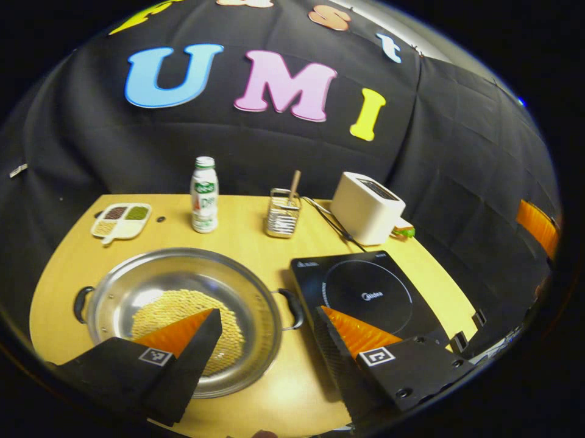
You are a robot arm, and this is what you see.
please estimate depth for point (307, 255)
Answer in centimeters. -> 46.8 cm
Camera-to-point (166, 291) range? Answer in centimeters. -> 27.1 cm
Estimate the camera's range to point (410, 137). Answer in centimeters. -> 85.3 cm
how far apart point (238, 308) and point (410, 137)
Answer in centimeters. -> 116.5 cm
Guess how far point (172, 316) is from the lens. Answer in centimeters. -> 24.0 cm
